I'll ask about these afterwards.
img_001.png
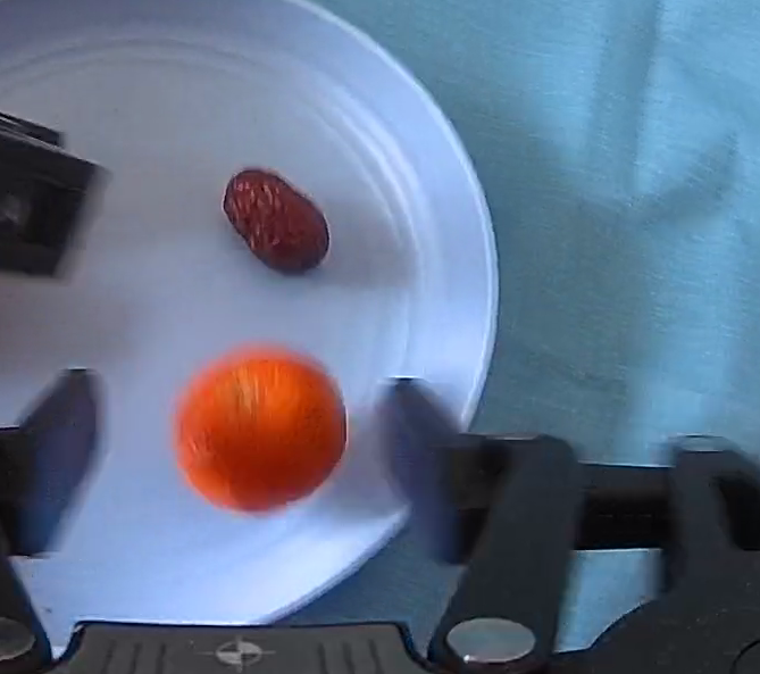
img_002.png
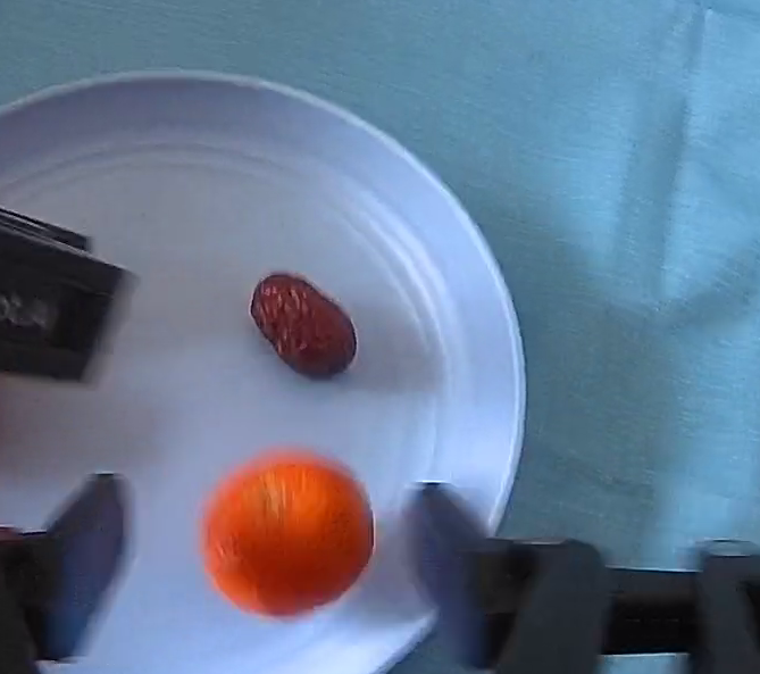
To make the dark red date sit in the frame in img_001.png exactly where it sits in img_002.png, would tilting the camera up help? yes
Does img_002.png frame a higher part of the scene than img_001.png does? yes
